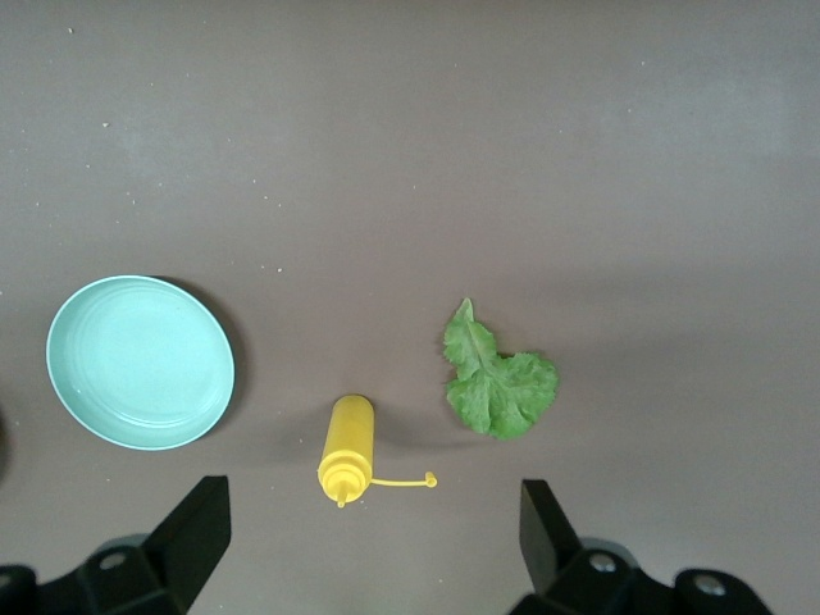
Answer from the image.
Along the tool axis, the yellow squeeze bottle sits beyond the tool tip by 279 millimeters.
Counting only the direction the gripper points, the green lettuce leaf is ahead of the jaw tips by 384 millimeters.
